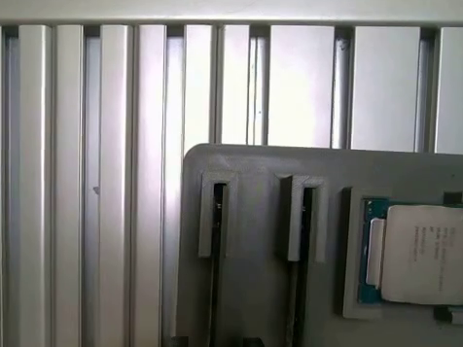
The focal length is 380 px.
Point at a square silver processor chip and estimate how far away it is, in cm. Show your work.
Position in the image: (430, 239)
Edge pixels: (424, 303), (432, 206)
Span in pixels = sqrt((432 - 424)^2 + (303 - 206)^2) = 97 px
Real span ≈ 4.1 cm
Distance from the camera = focal length * real span / span in pixels = 380 * 4.1 / 97 = 16.1 cm
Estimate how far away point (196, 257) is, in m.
0.18
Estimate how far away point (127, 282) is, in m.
0.19
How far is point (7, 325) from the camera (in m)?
0.19
